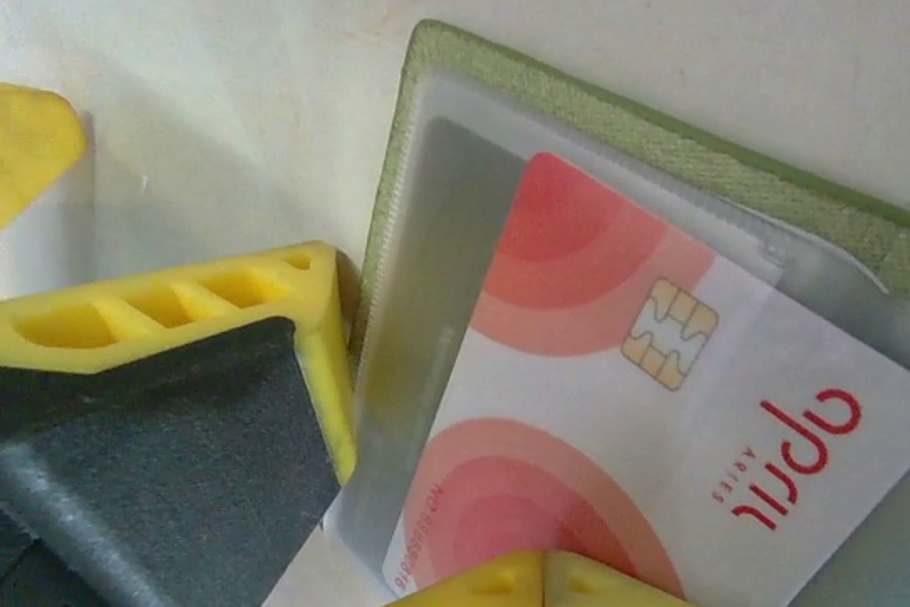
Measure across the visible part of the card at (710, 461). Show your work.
Actual size ≈ 6.3 cm
Edges: (454, 367), (863, 517)
Size in the image = √((863 − 454)² + (517 − 367)²) = 436 px
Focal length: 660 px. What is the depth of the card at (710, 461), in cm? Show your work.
Depth = focal length × actual size / size in the image = 660 × 6.3 / 436 = 9.5 cm
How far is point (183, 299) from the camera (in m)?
0.090
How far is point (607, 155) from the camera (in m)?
0.086
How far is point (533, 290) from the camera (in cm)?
9.6
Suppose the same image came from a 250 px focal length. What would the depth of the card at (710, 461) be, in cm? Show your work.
Depth = focal length × actual size / size in the image = 250 × 6.3 / 436 = 3.6 cm
